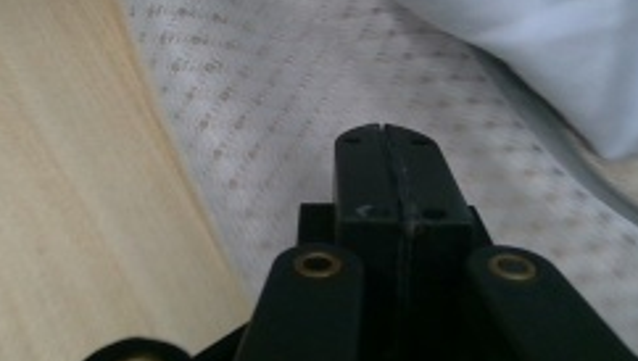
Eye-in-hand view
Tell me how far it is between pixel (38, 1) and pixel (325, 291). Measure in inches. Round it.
The distance is about 4 inches.
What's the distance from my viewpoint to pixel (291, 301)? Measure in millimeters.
Maybe 64 millimeters.
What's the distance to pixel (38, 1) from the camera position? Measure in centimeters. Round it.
13 centimeters.
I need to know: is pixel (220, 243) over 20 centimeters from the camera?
nope
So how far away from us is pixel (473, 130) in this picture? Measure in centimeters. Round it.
11 centimeters or so.
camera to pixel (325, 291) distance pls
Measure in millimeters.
Estimated at 66 millimeters.
